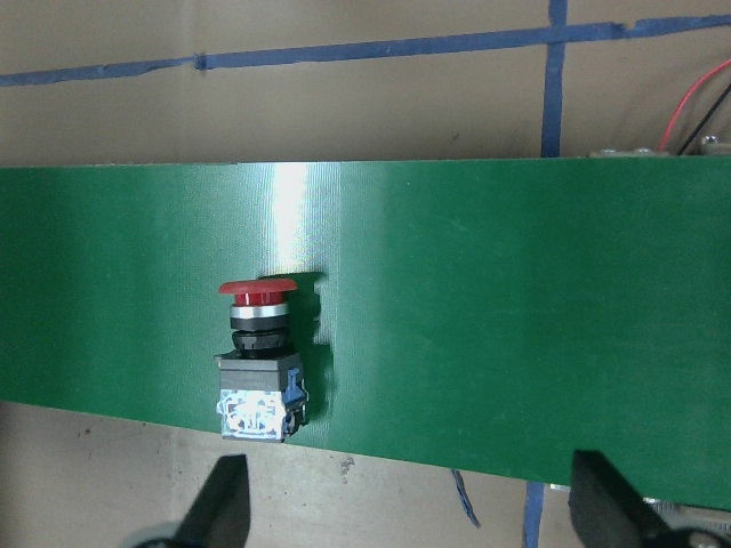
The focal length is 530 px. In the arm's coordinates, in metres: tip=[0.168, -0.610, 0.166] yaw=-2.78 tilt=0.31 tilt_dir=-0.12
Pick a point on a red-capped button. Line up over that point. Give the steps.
Red-capped button: at (249, 291)
Spot straight below the gripper: (453, 395)
Error right in the image: about -0.099 m
Error up in the image: about 0.055 m
Image right, in the arm's axes = (cos(yaw), sin(yaw)) = (cos(-2.78), sin(-2.78)) = (-0.935, -0.354)
Image up, in the arm's axes = (-sin(yaw), cos(yaw)) = (0.354, -0.935)
Move = error right * image right + error up * image up = -0.099 * (-0.935, -0.354) + 0.055 * (0.354, -0.935) = (0.112, -0.016) m
Target = tip + move = (0.168, -0.610) + (0.112, -0.016) = (0.280, -0.626) m
Distance to move = sqrt(0.112^2 + (-0.016)^2) = 0.113 m
Lined up already (within 0.02 m)? 0.113 >= 0.02, so no
